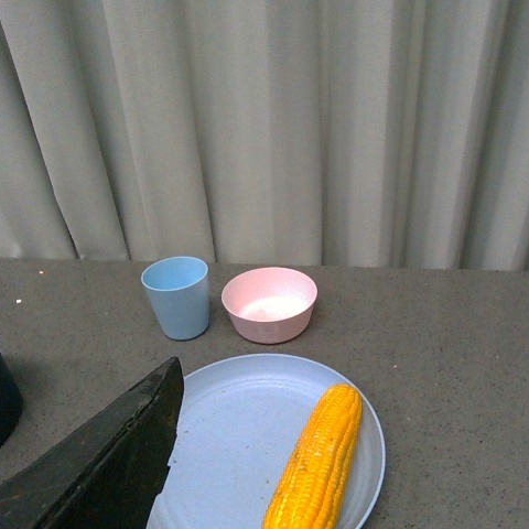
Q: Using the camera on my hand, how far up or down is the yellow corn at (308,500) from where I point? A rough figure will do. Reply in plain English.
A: The up/down move of the end effector in its own frame that lines it up with the yellow corn is 23 cm down.
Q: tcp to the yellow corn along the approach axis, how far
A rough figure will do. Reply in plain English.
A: Along the tool axis, the yellow corn sits beyond the tool tip by 11 cm.
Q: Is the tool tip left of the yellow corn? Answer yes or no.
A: no
